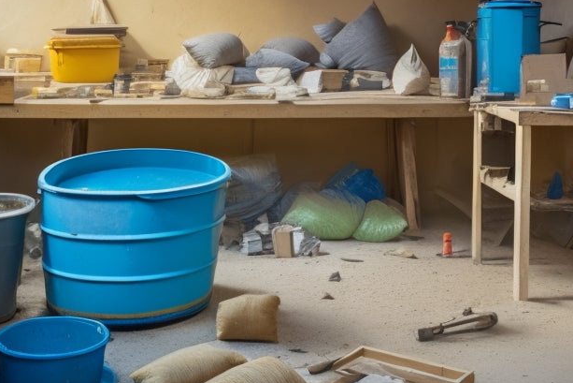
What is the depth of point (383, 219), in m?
4.977
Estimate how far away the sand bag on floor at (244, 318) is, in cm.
321.5
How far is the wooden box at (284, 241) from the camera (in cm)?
465.2
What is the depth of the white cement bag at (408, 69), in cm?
498.0
